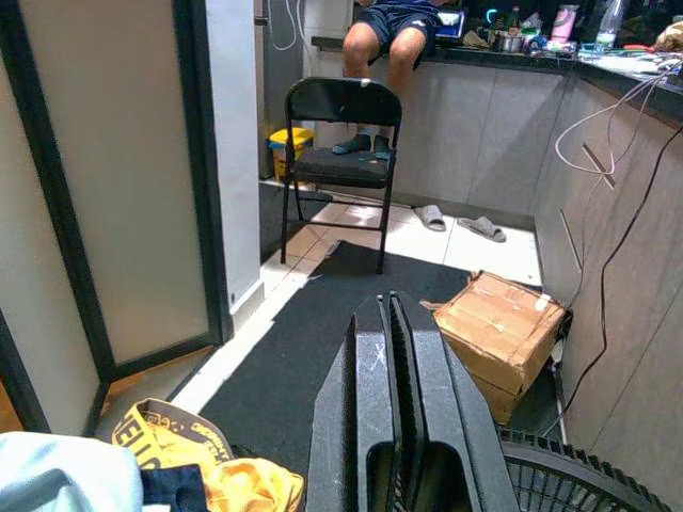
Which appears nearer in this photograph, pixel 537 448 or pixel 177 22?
pixel 537 448

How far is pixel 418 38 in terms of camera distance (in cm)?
153.2

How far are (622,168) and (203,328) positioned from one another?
1101 millimetres

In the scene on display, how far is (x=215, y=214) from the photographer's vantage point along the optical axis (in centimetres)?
105.0

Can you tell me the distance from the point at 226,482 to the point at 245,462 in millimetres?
22

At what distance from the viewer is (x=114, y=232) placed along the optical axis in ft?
3.054

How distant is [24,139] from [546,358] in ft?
3.935

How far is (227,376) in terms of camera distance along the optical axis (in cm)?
111.8

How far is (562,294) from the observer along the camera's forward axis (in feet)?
4.012

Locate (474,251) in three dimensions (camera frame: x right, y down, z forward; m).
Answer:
(0.526, -0.006, 1.726)

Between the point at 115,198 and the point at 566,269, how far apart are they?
1181mm

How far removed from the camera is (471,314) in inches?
42.98

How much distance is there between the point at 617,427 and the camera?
730 mm

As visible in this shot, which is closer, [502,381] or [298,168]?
[502,381]

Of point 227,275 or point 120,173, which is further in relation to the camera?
point 227,275

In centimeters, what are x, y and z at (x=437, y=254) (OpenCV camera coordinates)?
(36.8, 0.7, 169.0)

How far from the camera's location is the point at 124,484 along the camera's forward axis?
0.852ft

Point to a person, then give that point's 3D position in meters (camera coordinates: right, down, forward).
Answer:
(395,31), at (0.199, -0.839, 1.628)
